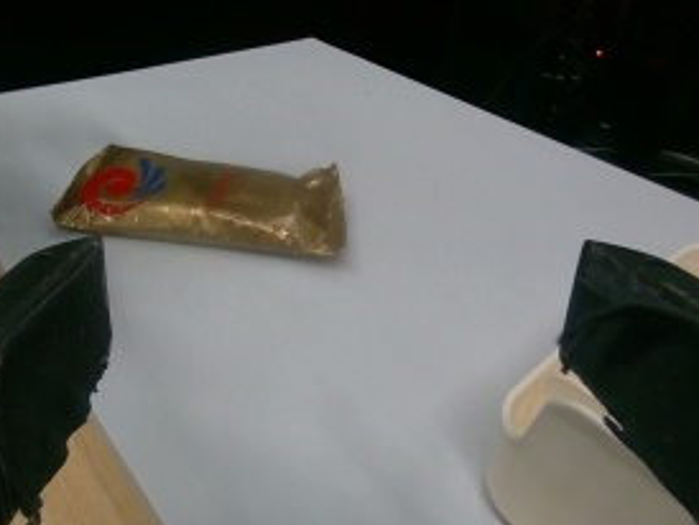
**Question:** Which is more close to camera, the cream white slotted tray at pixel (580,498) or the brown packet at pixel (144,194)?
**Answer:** the cream white slotted tray

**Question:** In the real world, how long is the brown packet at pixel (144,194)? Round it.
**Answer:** 8 in

